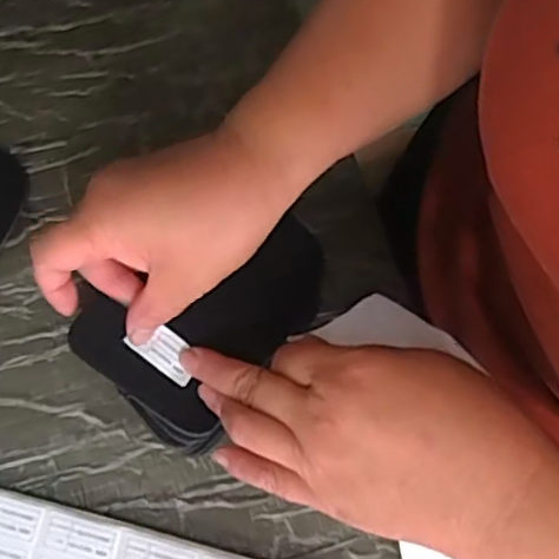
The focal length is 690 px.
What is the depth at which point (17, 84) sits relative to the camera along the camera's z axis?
1.436 ft

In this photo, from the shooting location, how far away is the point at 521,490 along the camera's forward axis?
289mm

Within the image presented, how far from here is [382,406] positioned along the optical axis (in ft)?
0.99

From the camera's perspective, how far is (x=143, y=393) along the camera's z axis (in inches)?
13.99

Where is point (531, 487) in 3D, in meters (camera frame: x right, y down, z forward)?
(0.090, 0.078, 0.290)

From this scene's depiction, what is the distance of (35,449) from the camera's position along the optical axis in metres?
0.38

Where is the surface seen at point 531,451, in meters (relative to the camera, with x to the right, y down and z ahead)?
(0.091, 0.065, 0.295)

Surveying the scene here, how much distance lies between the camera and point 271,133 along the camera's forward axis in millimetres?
320

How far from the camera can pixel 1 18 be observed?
0.45 m

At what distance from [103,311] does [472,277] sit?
210mm

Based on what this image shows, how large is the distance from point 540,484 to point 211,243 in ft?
0.52

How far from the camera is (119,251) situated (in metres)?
0.31

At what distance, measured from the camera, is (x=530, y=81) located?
0.26 m

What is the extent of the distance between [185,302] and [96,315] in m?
0.06

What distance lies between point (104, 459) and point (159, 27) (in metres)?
0.29

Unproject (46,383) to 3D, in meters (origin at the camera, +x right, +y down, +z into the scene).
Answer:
(-0.139, 0.062, 0.390)
